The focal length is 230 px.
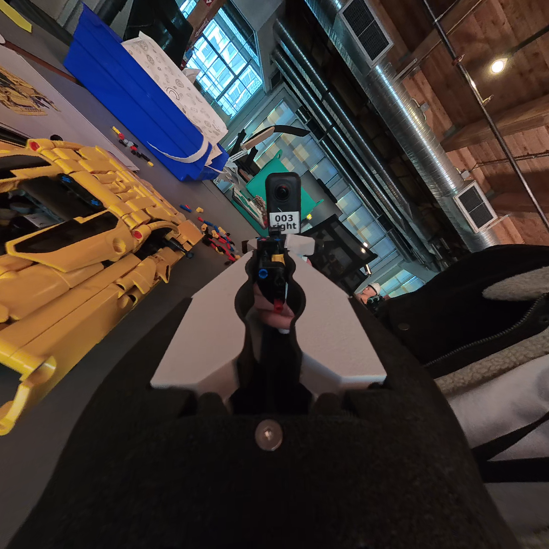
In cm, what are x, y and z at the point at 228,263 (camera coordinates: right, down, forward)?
(-7.8, -1.8, 39.3)

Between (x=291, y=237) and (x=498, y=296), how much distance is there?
0.299 metres

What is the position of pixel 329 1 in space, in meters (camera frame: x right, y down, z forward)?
(0.628, -3.112, 2.629)

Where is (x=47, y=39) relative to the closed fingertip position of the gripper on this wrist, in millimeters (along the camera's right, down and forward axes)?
(-432, -432, 286)

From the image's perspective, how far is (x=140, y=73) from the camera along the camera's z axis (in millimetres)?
409

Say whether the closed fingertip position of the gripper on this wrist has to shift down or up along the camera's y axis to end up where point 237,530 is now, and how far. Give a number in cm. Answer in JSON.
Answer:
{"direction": "down", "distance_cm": 5.7}

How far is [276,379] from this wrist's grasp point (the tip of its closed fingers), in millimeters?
152

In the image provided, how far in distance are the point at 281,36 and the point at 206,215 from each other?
608.6 centimetres

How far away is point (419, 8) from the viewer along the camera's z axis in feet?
8.690

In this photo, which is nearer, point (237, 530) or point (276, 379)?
point (237, 530)

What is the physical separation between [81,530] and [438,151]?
13.775ft

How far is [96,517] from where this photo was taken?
3.9cm

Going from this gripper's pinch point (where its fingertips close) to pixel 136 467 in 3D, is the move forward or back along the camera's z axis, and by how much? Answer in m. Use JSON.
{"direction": "back", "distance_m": 0.108}

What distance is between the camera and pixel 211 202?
572 mm

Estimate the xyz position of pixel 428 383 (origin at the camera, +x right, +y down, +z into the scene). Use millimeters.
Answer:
(43, 30, 64)

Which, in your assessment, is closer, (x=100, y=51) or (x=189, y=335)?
(x=189, y=335)

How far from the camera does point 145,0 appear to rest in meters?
0.945

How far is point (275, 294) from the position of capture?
120mm

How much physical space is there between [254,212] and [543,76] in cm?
345.2

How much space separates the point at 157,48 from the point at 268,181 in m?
0.509

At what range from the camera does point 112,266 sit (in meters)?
0.128

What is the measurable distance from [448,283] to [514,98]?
12.650 feet

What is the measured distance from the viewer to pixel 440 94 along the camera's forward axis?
3.286 m

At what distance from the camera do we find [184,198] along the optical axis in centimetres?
43.7

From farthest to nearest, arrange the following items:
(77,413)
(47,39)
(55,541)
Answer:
(47,39) > (77,413) > (55,541)

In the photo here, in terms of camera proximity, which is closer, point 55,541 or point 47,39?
point 55,541

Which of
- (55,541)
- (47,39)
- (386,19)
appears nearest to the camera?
(55,541)
